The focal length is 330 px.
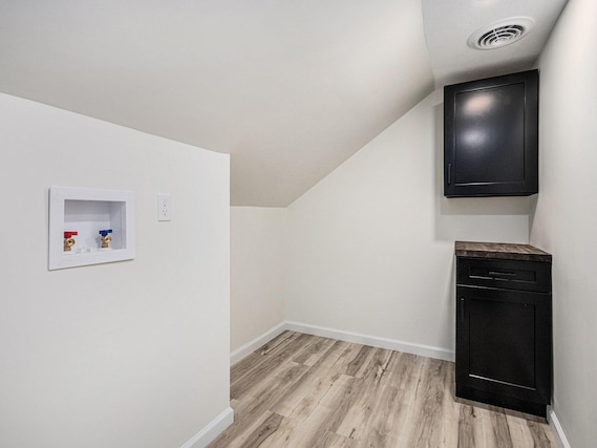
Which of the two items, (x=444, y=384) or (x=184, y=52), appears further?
(x=444, y=384)

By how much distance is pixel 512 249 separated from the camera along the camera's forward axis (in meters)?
2.15

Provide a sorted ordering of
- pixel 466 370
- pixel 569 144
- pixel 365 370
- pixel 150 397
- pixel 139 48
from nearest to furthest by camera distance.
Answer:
1. pixel 139 48
2. pixel 150 397
3. pixel 569 144
4. pixel 466 370
5. pixel 365 370

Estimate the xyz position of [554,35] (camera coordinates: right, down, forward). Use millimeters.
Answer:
(1355, -1002, 1790)

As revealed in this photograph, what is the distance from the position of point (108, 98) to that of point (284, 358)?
2.29m

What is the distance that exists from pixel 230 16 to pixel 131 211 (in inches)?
31.5

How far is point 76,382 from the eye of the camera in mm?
1098

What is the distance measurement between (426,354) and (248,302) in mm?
1552

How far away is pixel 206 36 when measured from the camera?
1.13 m

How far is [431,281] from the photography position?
2767mm

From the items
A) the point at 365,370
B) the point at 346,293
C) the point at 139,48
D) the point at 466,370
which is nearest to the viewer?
the point at 139,48

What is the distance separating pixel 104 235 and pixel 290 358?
1.96 meters

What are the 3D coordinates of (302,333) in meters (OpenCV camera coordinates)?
(0.04, 1.10, 3.30)

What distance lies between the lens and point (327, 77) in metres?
1.74

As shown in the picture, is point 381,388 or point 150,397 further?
point 381,388

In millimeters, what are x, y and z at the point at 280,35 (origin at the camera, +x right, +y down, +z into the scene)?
(-73, -754, 1309)

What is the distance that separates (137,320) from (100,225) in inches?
16.3

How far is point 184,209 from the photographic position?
1.53 meters

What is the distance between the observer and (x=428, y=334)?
110 inches

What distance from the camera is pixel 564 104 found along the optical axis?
167cm

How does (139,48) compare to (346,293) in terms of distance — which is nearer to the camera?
(139,48)

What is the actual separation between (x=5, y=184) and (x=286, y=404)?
6.10ft

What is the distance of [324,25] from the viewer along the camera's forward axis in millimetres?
1386
